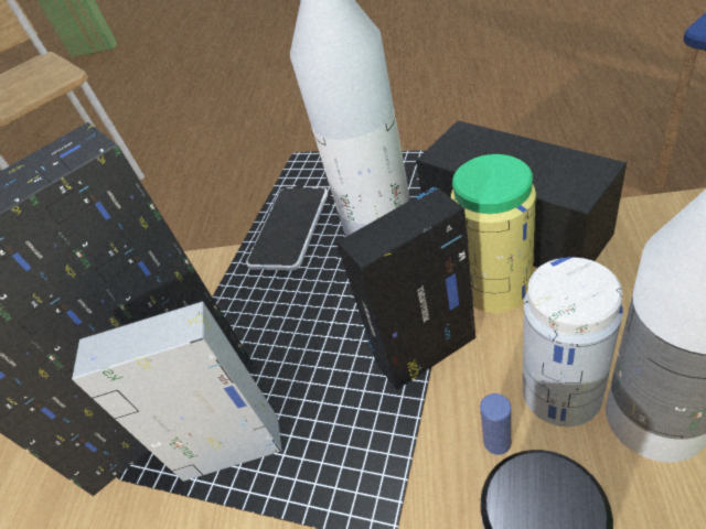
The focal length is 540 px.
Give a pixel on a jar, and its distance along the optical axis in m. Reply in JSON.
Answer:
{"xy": [569, 339], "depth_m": 0.368}

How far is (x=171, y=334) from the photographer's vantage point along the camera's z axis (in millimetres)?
378

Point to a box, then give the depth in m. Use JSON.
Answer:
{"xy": [180, 391], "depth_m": 0.404}

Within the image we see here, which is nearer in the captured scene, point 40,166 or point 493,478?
point 493,478

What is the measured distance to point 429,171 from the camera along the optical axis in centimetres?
58.7

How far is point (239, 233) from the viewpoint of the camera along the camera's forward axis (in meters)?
1.861

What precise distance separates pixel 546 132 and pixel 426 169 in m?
1.463

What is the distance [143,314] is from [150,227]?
0.079 metres

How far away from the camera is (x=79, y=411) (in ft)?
1.481

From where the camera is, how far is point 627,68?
204.0 centimetres

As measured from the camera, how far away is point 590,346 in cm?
36.9

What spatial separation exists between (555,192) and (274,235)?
1.127 ft

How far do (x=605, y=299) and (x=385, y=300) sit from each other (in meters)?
0.156

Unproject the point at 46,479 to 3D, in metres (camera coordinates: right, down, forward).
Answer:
(-0.298, 0.210, 0.530)

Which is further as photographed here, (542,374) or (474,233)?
(474,233)

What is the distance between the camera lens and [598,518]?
0.308 meters

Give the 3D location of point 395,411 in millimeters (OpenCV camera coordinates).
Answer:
(39, 135, 498)

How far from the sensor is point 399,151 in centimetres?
58.9

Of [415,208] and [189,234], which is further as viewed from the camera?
[189,234]
